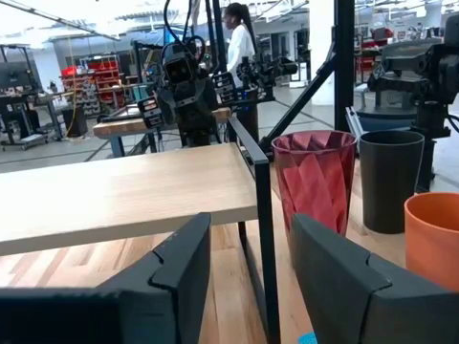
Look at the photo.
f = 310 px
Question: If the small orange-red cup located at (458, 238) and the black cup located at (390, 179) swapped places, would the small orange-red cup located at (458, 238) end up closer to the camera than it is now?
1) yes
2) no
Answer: 2

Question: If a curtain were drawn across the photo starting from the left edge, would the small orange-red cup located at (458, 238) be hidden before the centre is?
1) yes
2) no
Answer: 2

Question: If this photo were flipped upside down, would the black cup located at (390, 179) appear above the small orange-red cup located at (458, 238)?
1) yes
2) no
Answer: 2

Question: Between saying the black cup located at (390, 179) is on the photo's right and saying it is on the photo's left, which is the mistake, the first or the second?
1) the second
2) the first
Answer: 1

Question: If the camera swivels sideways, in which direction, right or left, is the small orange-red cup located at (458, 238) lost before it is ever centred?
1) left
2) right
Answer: 1

